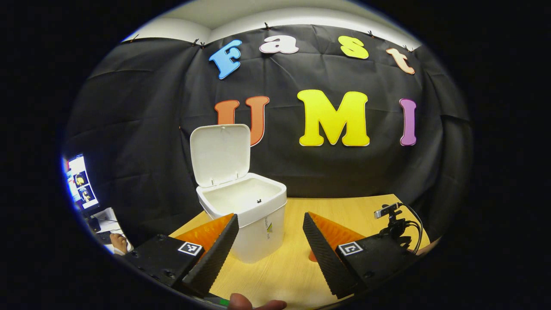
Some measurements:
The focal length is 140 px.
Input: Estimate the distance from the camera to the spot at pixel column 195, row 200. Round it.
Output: Approximately 80 centimeters.
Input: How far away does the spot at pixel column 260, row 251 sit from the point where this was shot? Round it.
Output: Approximately 32 centimeters.
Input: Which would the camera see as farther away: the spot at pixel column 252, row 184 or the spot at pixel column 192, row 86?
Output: The spot at pixel column 192, row 86.
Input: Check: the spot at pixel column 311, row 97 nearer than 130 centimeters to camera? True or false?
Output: True.
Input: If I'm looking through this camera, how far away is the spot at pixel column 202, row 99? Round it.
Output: Approximately 65 centimeters.
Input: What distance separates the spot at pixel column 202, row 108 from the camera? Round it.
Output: Approximately 66 centimeters.
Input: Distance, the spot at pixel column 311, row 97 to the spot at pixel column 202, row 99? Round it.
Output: Approximately 61 centimeters.
